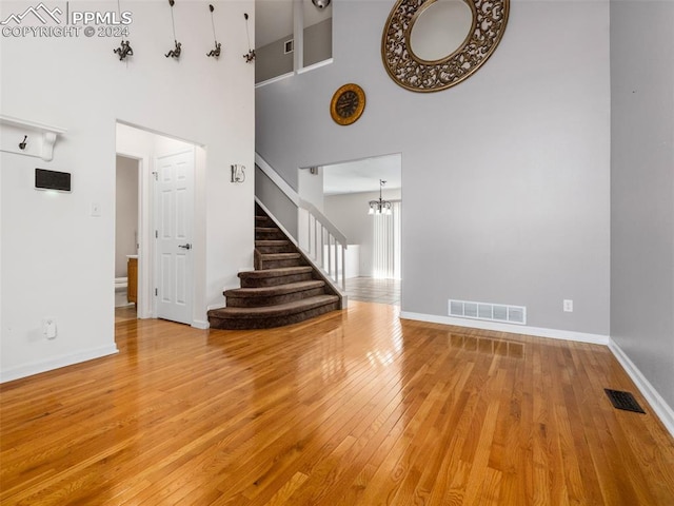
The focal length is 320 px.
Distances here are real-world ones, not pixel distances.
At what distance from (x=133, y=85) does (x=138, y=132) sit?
1.27 m

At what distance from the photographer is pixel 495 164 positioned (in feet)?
11.4

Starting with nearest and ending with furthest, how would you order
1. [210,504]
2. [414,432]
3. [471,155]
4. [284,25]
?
1. [210,504]
2. [414,432]
3. [471,155]
4. [284,25]

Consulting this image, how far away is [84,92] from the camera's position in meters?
2.53

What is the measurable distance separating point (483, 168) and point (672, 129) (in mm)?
1882

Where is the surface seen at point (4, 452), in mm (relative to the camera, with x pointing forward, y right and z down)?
(1420, -1479, 888)

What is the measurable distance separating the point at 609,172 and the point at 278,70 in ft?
18.2

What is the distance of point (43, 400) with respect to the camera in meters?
1.93

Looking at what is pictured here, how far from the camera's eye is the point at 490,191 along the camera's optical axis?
3.50 meters

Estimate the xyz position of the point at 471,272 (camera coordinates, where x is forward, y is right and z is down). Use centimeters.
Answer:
(362, 152, 22)

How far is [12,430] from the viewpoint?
160 centimetres

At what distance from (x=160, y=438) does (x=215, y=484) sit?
487mm

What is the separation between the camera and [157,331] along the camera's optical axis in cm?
348

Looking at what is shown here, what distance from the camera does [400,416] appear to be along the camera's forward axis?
173 cm

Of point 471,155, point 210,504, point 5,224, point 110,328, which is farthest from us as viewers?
point 471,155

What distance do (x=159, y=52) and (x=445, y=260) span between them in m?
3.68

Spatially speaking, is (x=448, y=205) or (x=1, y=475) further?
(x=448, y=205)

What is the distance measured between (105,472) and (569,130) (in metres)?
4.25

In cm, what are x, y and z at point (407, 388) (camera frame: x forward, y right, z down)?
(209, 46, 89)

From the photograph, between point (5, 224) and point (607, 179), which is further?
point (607, 179)

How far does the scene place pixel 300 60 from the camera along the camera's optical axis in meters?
5.09

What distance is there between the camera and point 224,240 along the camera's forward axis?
151 inches

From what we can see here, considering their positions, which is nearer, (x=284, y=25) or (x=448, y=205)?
(x=448, y=205)
